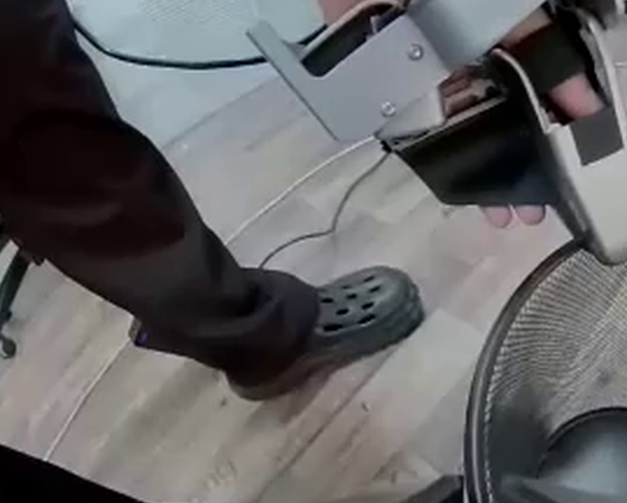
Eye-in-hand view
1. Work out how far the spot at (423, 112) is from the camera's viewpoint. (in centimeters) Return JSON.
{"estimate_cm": 13.1}
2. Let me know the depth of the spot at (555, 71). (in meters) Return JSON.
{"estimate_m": 0.101}
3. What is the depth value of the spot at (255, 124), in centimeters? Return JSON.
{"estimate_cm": 141.0}
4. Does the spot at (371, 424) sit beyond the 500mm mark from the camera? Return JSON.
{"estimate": false}
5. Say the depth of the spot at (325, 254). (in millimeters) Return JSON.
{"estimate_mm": 662}
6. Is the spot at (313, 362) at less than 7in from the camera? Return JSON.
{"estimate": false}
